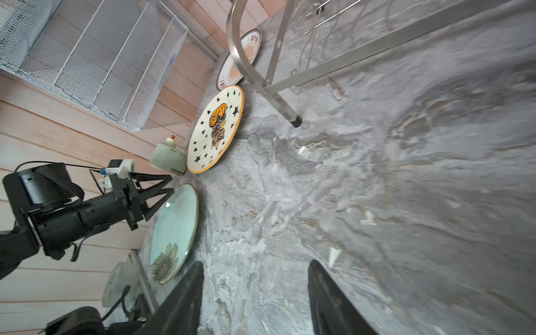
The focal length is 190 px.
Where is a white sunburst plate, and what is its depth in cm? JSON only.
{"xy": [229, 76], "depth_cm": 54.3}
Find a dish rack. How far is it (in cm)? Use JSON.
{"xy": [95, 51], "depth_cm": 44.1}
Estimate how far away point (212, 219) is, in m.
0.363
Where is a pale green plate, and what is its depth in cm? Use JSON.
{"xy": [176, 227], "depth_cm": 44.9}
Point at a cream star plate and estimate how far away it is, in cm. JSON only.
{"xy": [216, 126], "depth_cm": 47.7}
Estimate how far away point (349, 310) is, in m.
0.062
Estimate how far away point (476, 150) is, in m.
0.146
